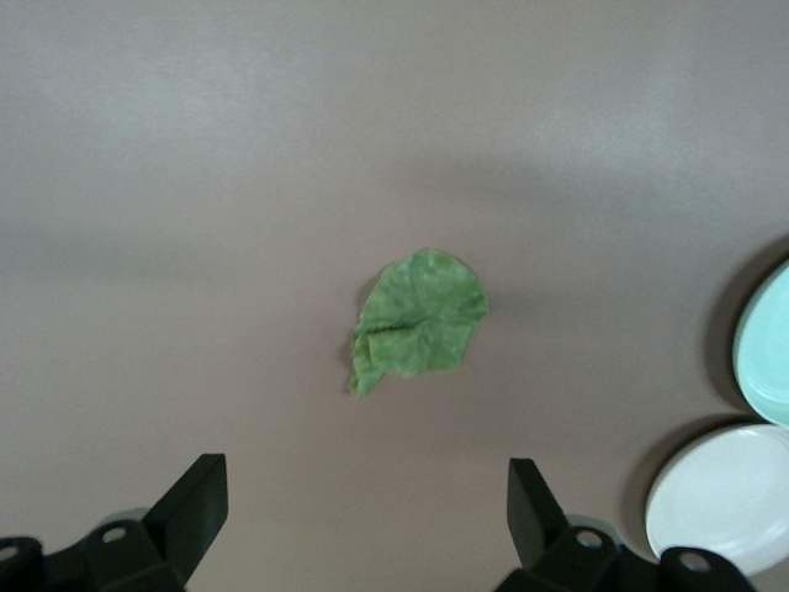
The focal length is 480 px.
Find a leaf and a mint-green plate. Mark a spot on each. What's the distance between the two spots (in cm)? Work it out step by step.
Leaf: at (423, 311), depth ≈ 41.4 cm
Mint-green plate: at (762, 329), depth ≈ 43.7 cm
Offset in the image plane ≈ 31.5 cm
Depth offset = 43.7 - 41.4 = 2.3 cm
Straight-line distance = √(offset in the image plane² + depth offset²) = √(31.5² + 2.3²) = 31.6 cm
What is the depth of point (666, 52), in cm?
36.7
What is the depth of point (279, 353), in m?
0.424
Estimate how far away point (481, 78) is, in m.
0.363
